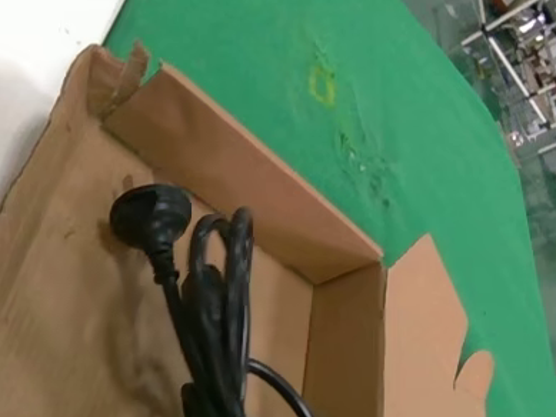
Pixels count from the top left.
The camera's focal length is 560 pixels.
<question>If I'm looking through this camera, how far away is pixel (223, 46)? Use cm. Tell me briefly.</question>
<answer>About 40.0 cm from the camera.</answer>
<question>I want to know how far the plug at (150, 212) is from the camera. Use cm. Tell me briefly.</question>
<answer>Roughly 22.6 cm from the viewpoint.</answer>
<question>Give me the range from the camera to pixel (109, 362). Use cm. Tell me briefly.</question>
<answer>23.5 cm from the camera.</answer>
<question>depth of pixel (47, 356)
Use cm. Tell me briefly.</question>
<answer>21.5 cm, roughly.</answer>
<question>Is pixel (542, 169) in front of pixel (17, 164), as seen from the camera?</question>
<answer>No</answer>
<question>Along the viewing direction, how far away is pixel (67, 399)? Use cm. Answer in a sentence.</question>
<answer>I'd say 21.4 cm.</answer>
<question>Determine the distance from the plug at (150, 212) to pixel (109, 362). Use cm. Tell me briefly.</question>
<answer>Around 6.9 cm, point to point.</answer>
